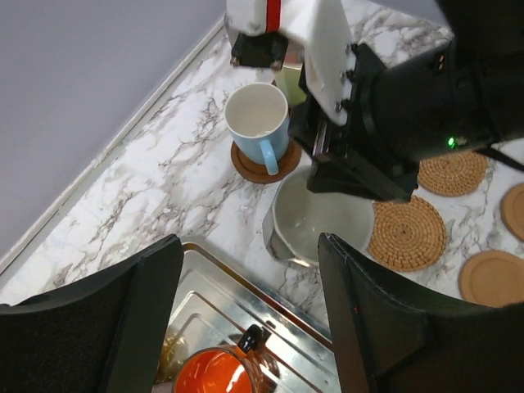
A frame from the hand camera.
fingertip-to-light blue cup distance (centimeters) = 33.6
